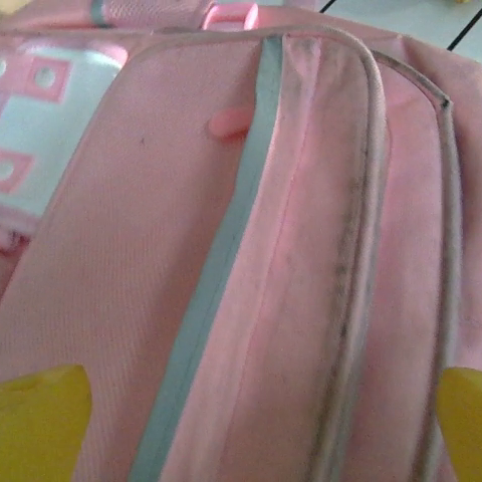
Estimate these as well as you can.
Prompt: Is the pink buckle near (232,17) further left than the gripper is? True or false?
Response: True.

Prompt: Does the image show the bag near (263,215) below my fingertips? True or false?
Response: False.

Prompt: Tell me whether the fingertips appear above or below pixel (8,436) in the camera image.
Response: The fingertips appear above pixel (8,436) in the camera image.

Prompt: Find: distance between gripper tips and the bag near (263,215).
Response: My estimate: 6.2 cm.

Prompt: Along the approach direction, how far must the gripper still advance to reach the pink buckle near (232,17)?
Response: Still 20.9 cm.

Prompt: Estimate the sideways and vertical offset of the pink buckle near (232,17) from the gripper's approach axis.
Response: Go 1.7 cm to the left and 8.9 cm up.

